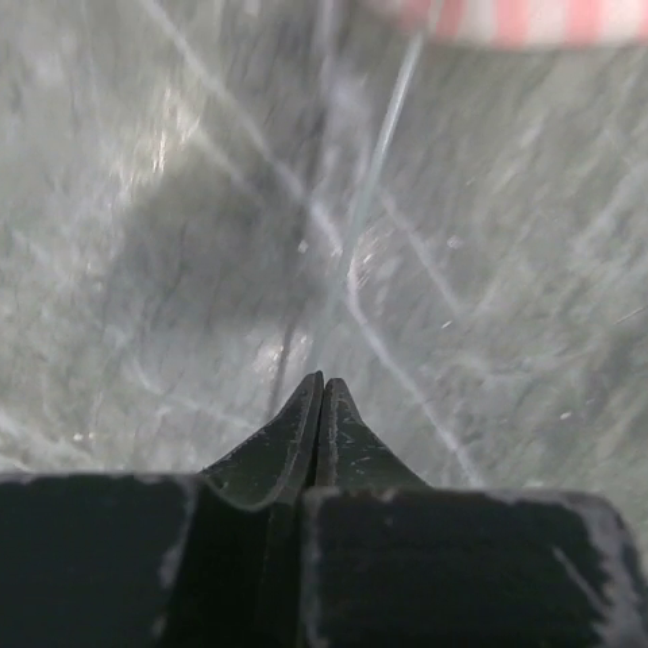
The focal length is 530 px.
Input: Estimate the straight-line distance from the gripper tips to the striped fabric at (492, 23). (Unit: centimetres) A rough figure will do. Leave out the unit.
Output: 10
